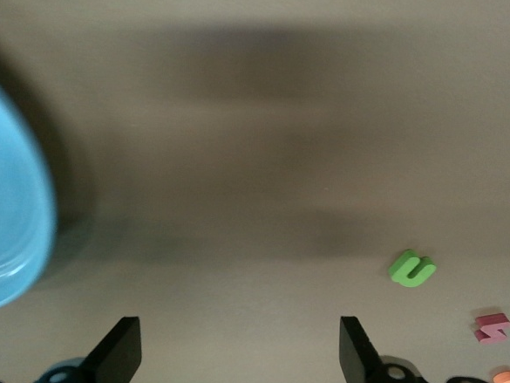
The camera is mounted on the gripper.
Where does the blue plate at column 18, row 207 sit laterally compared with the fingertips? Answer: Roughly 127 mm left.
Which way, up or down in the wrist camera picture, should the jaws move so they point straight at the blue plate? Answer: That's a move up.
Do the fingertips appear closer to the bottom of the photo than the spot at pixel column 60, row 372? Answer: No.
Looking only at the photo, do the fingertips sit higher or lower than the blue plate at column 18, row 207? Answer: In the photo, the fingertips appear lower than the blue plate at column 18, row 207.
